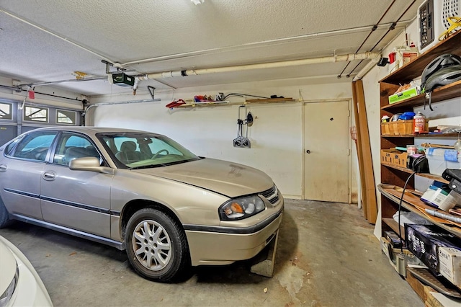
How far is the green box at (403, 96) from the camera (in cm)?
181.6
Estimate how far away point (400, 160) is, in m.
1.88
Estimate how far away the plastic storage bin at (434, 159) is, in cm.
150.5
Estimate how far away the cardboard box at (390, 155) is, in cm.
212.5
